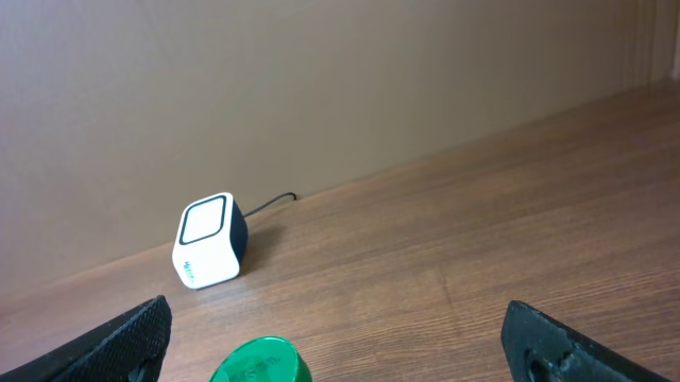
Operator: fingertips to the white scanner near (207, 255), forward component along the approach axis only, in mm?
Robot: 315
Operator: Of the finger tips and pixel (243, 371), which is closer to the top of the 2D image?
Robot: the finger tips
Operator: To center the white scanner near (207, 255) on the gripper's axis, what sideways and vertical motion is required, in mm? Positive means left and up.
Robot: (+178, -204)
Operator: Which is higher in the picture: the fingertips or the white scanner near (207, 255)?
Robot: the white scanner near (207, 255)
